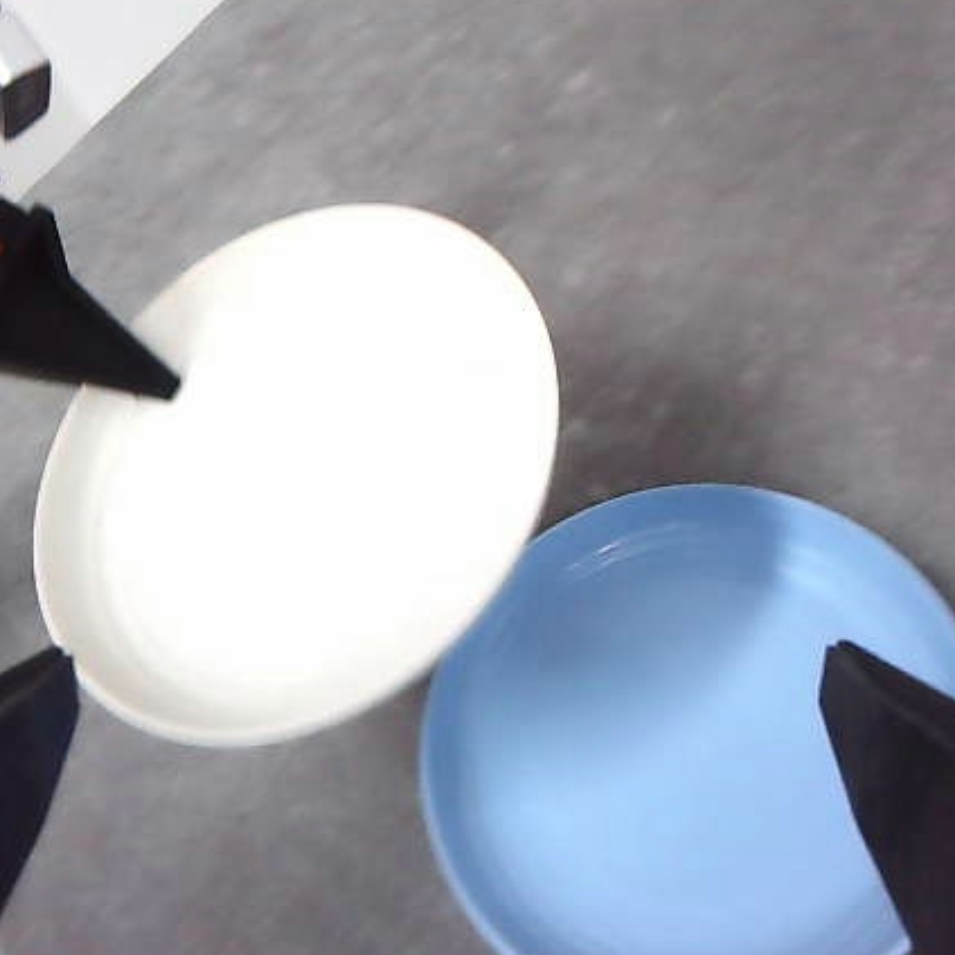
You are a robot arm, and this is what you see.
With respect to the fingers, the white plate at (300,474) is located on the left.
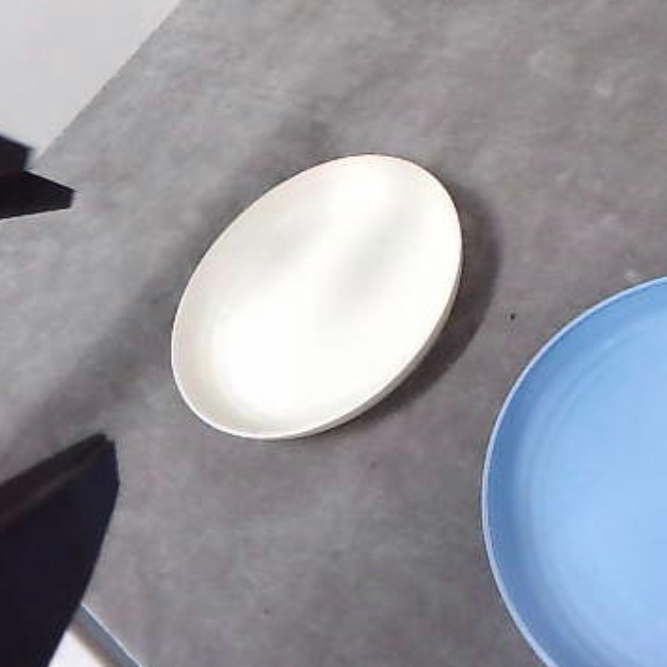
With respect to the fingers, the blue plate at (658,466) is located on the right.
